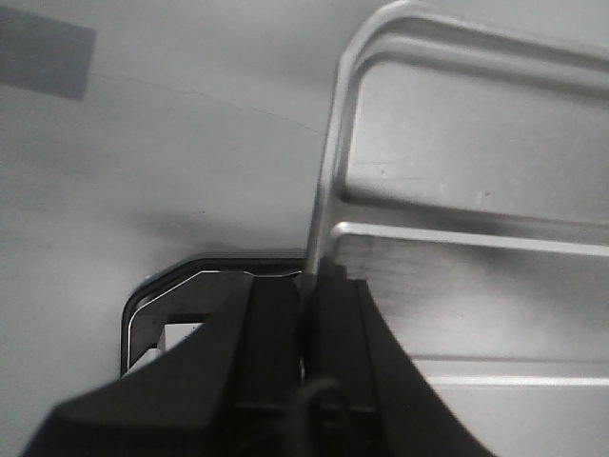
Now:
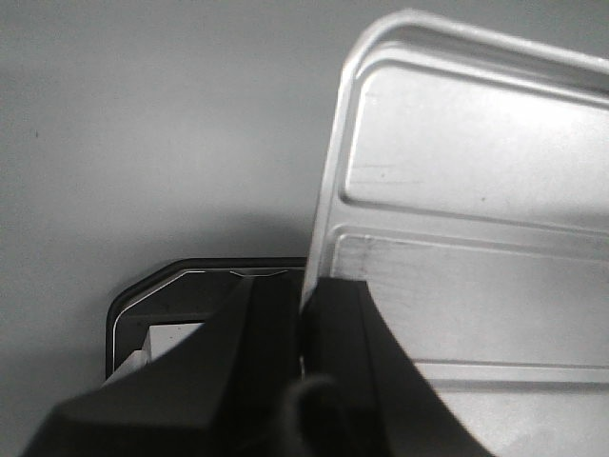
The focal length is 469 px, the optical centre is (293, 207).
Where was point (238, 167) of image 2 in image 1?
[253, 167]
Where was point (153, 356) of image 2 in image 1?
hidden
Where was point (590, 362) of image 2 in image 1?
out of view
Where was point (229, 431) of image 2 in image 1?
on the gripper
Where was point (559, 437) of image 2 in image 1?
out of view
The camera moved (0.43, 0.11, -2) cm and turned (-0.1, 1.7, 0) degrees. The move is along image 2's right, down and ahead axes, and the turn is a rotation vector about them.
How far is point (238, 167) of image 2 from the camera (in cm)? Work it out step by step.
In image 1: (253, 167)
Lens distortion: small
Corrected for the turn = (253, 167) rotated by (0.1, -1.7, 0) degrees = (239, 166)
Disparity in x = 239 − 238 = 1 px, too small to triangulate
Estimated depth ≈ 93.7 cm
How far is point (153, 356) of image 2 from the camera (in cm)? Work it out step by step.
In image 1: hidden, so can't triangulate
Estimated depth ≈ 77.7 cm
